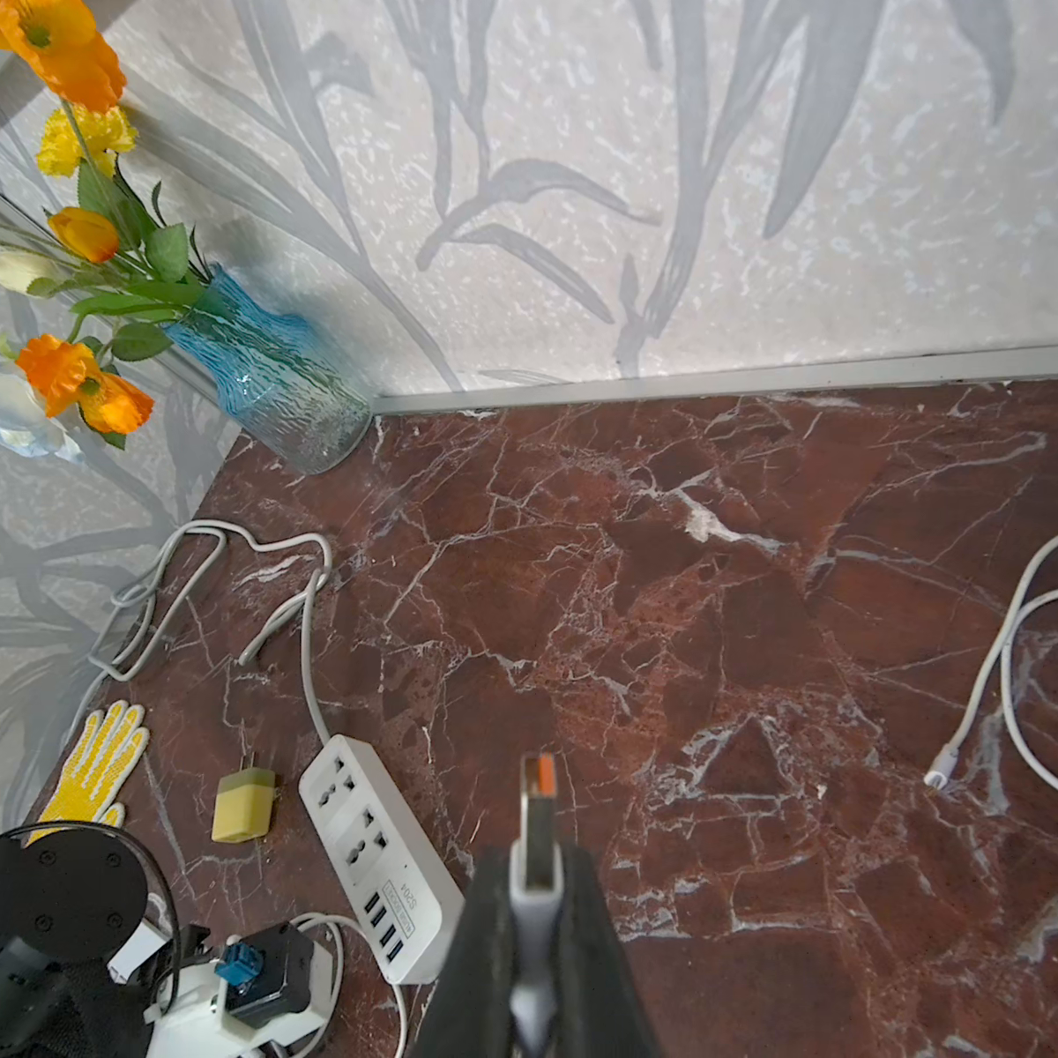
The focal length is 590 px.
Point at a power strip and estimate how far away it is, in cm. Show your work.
Position in the image: (399, 887)
Edges: (339, 880), (426, 836)
Size in the image = √((426 − 339)² + (880 − 836)²) = 97 px
True size ≈ 6.2 cm
Depth = focal length × true size / size in the image = 590 × 6.2 / 97 = 37.7 cm
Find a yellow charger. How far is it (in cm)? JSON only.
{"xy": [246, 795], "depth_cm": 46.7}
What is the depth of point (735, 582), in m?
0.37
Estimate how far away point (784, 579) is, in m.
0.36
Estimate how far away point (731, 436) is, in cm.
42.4
